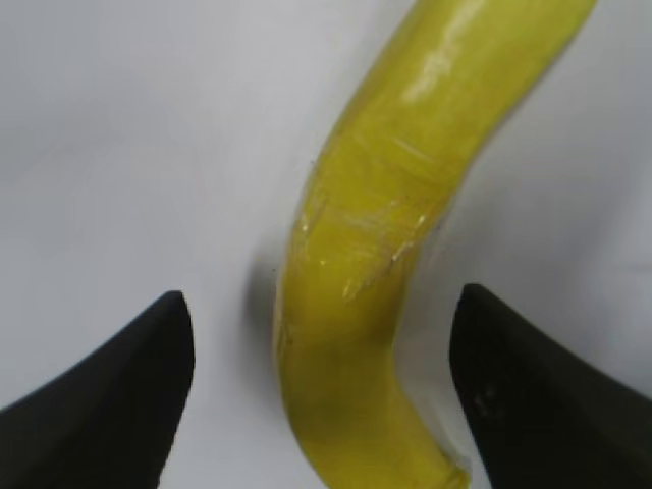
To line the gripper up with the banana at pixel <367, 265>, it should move 13 mm to the right and 6 mm up.
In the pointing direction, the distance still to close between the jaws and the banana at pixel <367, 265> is 22 mm.
